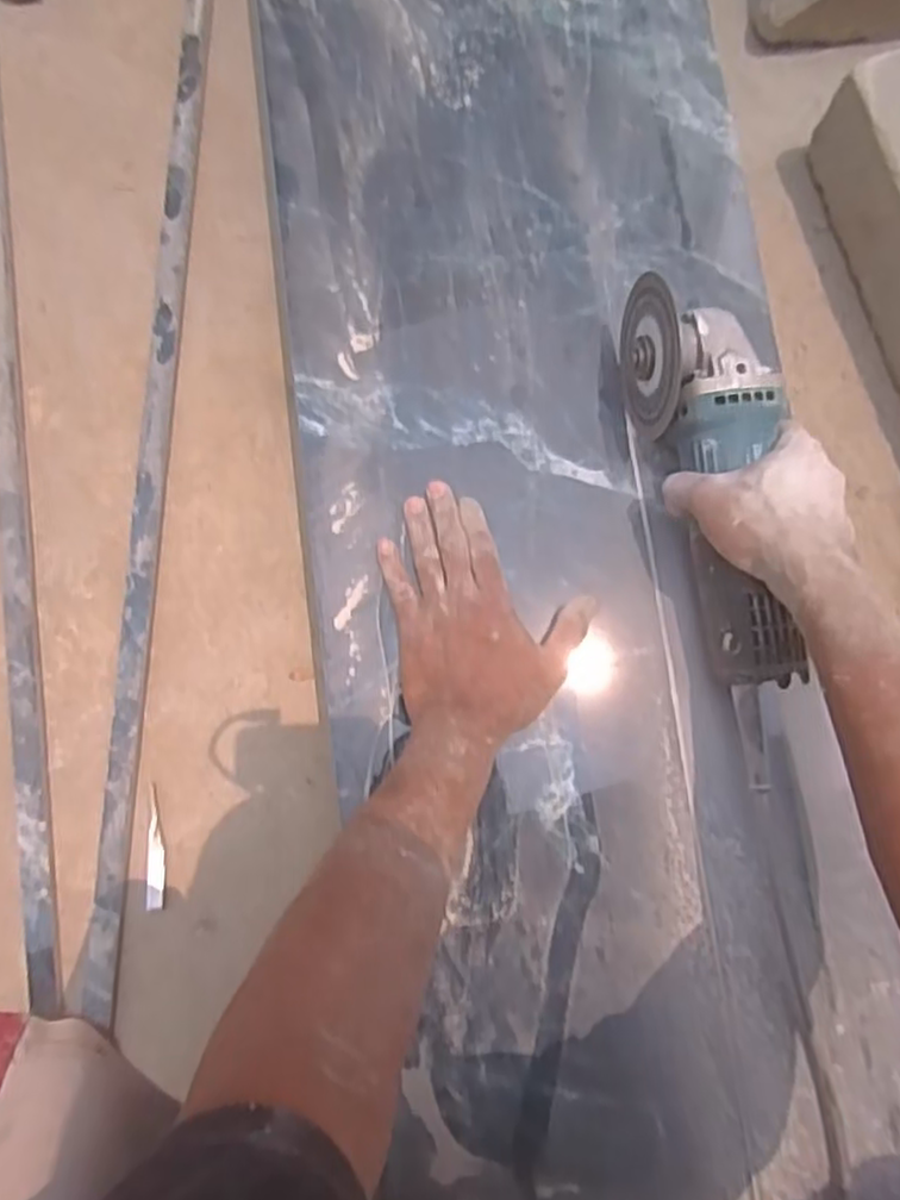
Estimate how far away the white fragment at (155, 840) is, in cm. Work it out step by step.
Endpoints: (154, 784), (153, 911)
True span ≈ 10.4 cm
Span in pixels = √((154 − 153)² + (911 − 784)²) = 127 px
Focal length ≈ 810 px
Depth = focal length × true span ÷ span in pixels = 810 × 10.4 ÷ 127 = 66.3 cm
